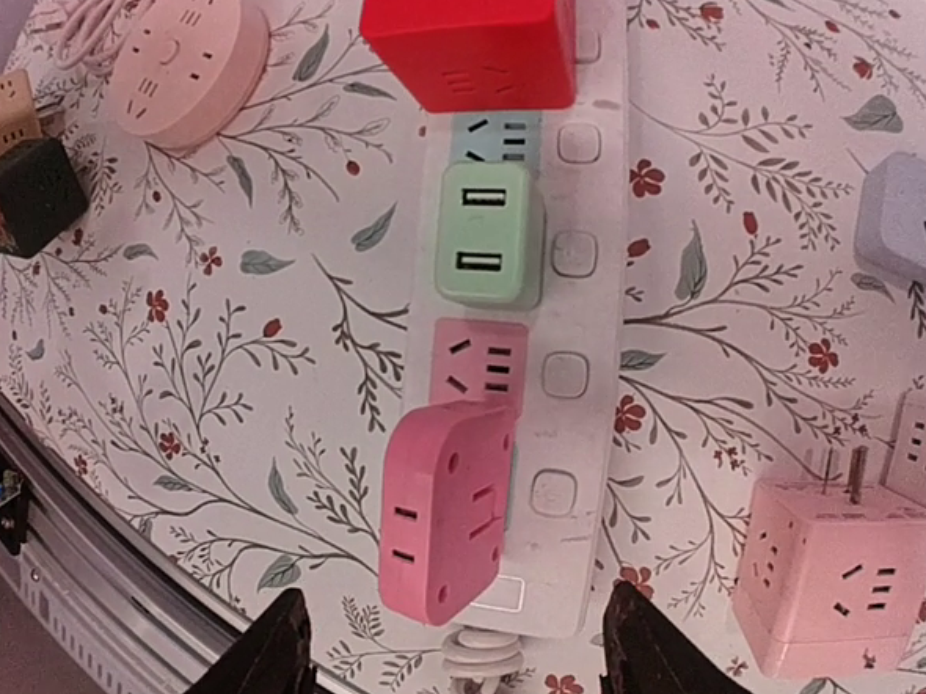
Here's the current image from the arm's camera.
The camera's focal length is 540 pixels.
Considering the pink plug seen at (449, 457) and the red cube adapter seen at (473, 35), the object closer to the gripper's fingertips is the pink plug.
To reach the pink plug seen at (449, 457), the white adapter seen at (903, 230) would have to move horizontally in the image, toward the left.
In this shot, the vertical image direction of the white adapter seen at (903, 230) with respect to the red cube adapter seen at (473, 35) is down.
